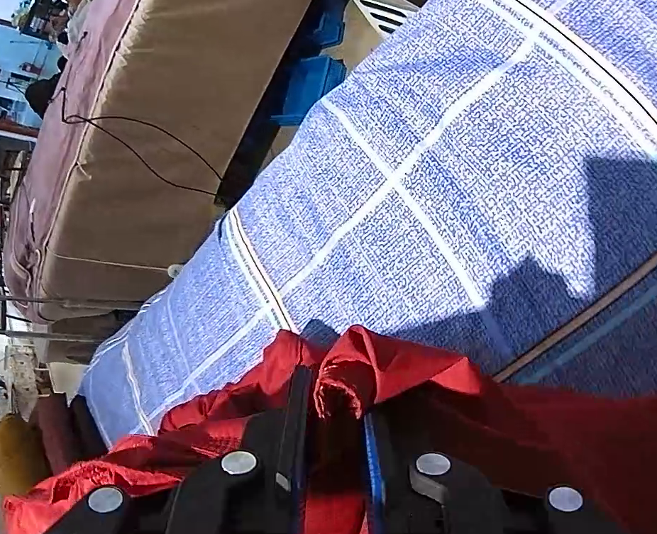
### Between pixel (x=355, y=283) and pixel (x=9, y=49), which is at greater depth?
pixel (x=9, y=49)

### What's the range from the camera to pixel (x=452, y=308)? Round it.
11 inches

### How far does the camera sit from pixel (x=384, y=445)? Round it.
3 inches

### How far from the camera would you say pixel (x=282, y=137) is? Round it.
53 inches

### I need to know if pixel (x=249, y=278) is closer than 20 inches to the camera. (Y/N)
Y

